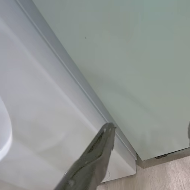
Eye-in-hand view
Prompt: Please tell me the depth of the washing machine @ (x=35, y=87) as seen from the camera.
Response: About 284mm.

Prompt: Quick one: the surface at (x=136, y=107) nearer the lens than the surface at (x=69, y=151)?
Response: Yes

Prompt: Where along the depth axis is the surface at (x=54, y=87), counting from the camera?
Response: About 282mm.

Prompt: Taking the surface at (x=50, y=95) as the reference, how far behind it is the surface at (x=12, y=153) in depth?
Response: The gap is 114mm.

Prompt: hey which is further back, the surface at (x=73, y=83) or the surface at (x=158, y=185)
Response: That's the surface at (x=158, y=185).

